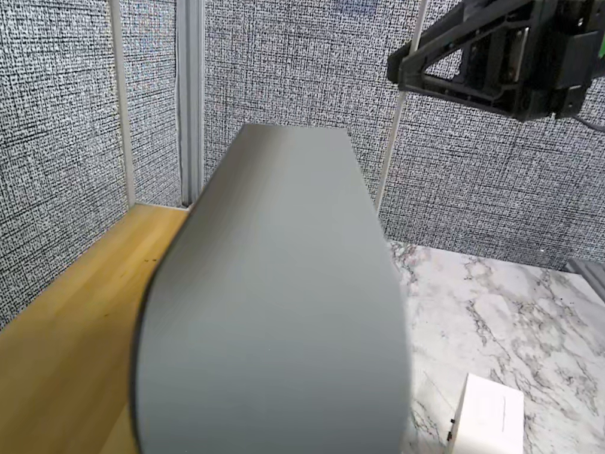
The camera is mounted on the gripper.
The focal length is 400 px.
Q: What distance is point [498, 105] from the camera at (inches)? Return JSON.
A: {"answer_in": 11}
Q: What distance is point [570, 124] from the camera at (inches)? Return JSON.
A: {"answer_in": 28}
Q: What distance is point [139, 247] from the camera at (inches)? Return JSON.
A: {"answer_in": 10}
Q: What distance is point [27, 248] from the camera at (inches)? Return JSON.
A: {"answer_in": 17}
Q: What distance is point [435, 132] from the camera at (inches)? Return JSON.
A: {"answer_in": 29}
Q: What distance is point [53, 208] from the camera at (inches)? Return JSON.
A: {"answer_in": 18}
